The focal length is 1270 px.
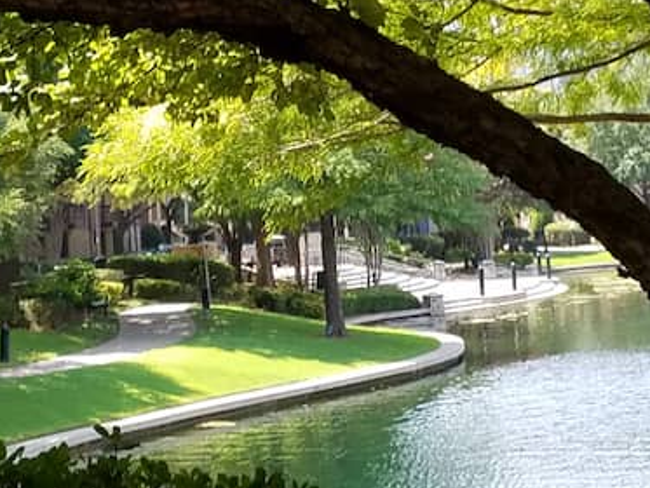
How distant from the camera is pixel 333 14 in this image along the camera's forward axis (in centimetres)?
340

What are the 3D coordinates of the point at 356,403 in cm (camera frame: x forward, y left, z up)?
(1938, -48, -239)

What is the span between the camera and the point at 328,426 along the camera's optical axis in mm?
17547

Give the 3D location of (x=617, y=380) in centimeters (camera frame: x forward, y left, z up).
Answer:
(1955, -452, -211)

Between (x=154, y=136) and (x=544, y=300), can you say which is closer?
(x=154, y=136)

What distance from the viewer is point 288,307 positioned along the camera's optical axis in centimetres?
3090

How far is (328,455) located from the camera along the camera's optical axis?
1559 centimetres

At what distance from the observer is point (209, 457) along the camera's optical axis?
15574 mm

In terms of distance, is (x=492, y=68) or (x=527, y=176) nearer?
(x=527, y=176)

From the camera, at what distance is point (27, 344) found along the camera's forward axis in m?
24.4

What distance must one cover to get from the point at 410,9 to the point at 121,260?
1275 inches

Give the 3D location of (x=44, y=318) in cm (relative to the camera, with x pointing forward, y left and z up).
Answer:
(2714, 581, -151)

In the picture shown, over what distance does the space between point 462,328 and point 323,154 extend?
20.0 metres

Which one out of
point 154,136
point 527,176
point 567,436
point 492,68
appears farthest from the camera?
point 567,436

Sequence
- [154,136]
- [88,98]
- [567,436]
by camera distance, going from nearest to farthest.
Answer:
[88,98] < [154,136] < [567,436]

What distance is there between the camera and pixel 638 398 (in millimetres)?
18010

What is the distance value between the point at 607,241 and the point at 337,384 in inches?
669

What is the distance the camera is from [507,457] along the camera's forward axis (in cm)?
1490

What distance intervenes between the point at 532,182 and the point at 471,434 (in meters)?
13.4

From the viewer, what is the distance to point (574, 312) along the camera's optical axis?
102ft

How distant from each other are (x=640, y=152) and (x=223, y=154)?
50.2 m

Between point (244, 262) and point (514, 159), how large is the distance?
45.6 metres

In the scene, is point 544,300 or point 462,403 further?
point 544,300
